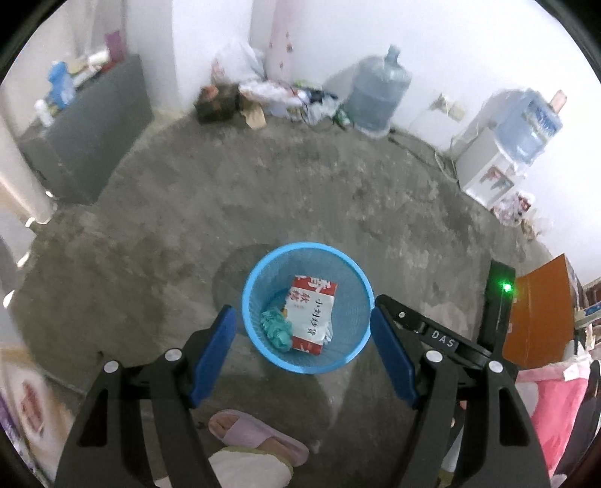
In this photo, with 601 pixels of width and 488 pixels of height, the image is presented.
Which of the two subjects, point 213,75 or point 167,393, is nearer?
point 167,393

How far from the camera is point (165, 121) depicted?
0.815 m

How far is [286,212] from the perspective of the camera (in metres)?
0.713

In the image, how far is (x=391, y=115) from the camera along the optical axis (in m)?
0.939

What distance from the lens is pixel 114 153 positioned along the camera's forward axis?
24.82 inches

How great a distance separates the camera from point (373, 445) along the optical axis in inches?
18.22

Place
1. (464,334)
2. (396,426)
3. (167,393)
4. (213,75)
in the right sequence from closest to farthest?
(167,393)
(396,426)
(464,334)
(213,75)

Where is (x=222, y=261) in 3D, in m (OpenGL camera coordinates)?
(-0.211, -0.023, -0.604)

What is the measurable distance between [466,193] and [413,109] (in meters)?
0.553

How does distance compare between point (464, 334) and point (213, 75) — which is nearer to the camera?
point (464, 334)

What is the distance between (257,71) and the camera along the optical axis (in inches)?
35.73

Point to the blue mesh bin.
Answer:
[262, 330]

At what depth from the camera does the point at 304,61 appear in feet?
2.959

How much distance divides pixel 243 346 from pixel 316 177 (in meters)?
0.608

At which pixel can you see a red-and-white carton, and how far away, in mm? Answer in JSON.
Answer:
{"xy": [311, 315], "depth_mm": 410}

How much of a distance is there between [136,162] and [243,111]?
0.508 meters

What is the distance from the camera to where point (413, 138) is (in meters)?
1.102

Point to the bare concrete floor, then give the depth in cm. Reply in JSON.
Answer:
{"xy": [300, 180], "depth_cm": 78.0}

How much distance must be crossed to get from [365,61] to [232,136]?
0.697m

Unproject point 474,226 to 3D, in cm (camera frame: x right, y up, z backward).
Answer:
(87.2, 13.4, -91.3)
